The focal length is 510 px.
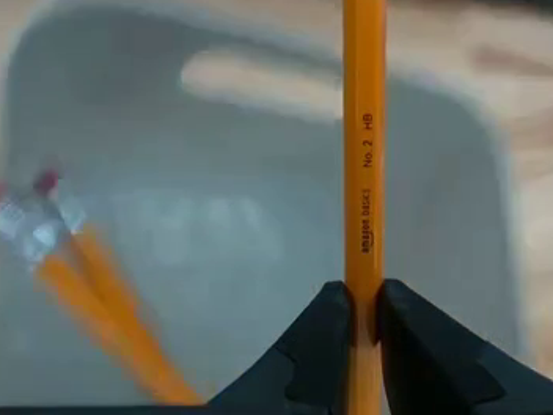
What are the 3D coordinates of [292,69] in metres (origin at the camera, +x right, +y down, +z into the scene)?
(0.008, -0.062, 0.230)

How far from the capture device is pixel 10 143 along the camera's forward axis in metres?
0.17

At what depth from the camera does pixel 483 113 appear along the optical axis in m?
0.29

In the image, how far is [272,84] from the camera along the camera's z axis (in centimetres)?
22.4

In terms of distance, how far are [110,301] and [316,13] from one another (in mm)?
162

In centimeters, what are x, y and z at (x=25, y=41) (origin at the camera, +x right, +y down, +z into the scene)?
(-8.5, -5.7, 18.1)

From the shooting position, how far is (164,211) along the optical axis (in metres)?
0.19

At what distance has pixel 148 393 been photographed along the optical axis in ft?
0.56

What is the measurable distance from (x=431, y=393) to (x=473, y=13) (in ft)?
0.96

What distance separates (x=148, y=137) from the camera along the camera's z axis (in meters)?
0.19

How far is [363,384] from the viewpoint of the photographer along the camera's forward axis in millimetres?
105

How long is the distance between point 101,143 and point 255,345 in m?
0.09

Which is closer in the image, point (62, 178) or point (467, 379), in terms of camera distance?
point (467, 379)

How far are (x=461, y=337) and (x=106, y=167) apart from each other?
0.463 feet

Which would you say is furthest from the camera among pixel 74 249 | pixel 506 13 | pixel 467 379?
pixel 506 13

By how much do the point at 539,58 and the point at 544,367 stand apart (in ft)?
0.65

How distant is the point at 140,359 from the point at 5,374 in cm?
3.9

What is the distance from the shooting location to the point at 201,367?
0.18m

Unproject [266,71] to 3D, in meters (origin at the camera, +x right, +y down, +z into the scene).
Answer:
(-0.004, -0.059, 0.224)

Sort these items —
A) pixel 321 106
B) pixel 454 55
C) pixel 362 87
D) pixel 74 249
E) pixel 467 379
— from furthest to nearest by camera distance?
pixel 454 55 > pixel 321 106 > pixel 74 249 > pixel 362 87 > pixel 467 379

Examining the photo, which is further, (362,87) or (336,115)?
(336,115)

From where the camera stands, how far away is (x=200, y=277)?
18.8 cm

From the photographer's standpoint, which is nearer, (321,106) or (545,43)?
(321,106)
